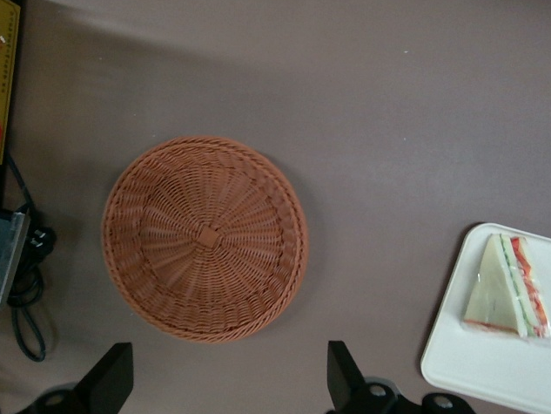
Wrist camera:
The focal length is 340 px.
If I'm looking through this camera, how far away is the sandwich at (x=507, y=289)?
Options: 0.221 m | 0.968 m | 0.463 m
0.463 m
How far into the scene is the basket at (x=204, y=237), counting from the camera?
Options: 0.506 m | 0.350 m
0.506 m
Who is nearer to the camera, point (x=451, y=25) or point (x=145, y=363)?
Options: point (x=145, y=363) | point (x=451, y=25)
point (x=451, y=25)
Range to point (x=329, y=277)?
Options: 1.185 m | 0.783 m | 0.342 m | 0.518 m
0.518 m
Depth estimate for the tray at (x=485, y=376), please.
Options: 0.514 m | 0.886 m | 1.528 m | 2.637 m
0.514 m
What's the camera depth reading for point (x=531, y=190)?
Options: 0.482 m | 0.215 m | 0.322 m | 0.143 m
0.482 m
